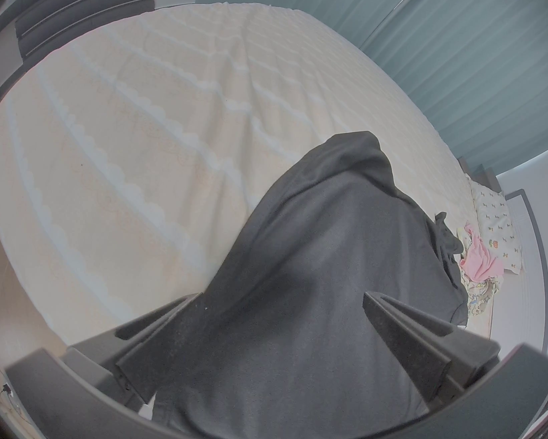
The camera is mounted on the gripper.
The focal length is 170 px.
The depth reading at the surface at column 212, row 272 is 14 centimetres.
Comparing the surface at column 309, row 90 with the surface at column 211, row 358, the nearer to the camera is the surface at column 211, row 358.
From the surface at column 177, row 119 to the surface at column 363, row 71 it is 72 centimetres.
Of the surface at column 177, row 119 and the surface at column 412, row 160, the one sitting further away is the surface at column 412, row 160.
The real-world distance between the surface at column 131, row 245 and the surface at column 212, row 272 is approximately 7 centimetres.
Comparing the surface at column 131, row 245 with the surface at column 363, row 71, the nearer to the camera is the surface at column 131, row 245.
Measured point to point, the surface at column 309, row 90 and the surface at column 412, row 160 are 33 centimetres apart.
